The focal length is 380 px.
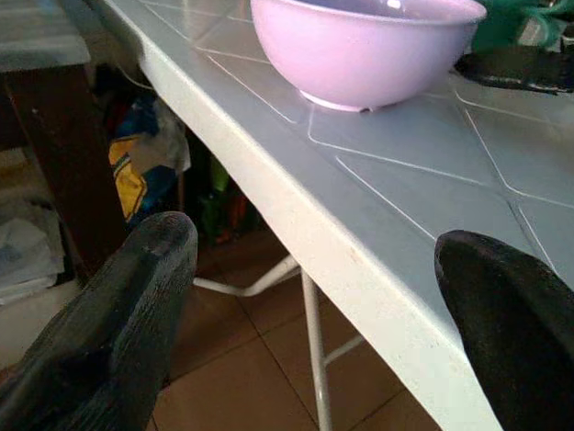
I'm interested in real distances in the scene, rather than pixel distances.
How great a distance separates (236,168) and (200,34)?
181mm

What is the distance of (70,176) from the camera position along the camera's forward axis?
1.256 ft

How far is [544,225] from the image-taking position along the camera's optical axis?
0.174 m

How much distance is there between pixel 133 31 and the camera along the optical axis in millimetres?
369

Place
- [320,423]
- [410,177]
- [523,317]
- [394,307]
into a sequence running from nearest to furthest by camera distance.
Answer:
[523,317] < [394,307] < [410,177] < [320,423]

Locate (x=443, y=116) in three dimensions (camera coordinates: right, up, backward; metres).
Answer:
(0.109, 0.069, -0.258)

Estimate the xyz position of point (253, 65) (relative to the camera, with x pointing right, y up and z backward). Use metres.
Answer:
(-0.028, 0.124, -0.307)

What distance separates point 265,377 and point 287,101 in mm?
756

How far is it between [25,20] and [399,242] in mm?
372

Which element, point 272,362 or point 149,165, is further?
point 272,362

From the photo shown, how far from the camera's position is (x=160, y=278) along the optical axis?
0.073 meters

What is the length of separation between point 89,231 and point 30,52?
21.5cm

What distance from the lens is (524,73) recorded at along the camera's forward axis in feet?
0.745

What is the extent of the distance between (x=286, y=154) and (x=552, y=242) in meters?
0.138

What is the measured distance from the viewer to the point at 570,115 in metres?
0.281

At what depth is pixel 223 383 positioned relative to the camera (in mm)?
841

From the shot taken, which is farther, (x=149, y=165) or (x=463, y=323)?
(x=149, y=165)

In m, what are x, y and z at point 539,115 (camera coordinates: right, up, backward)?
(0.190, 0.075, -0.275)

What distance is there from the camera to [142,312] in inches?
2.58

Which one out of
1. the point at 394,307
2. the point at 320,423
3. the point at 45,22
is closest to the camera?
the point at 394,307

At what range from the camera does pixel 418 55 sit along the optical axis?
0.202 m

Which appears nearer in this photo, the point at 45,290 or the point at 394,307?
the point at 394,307

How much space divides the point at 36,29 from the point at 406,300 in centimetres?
36.4
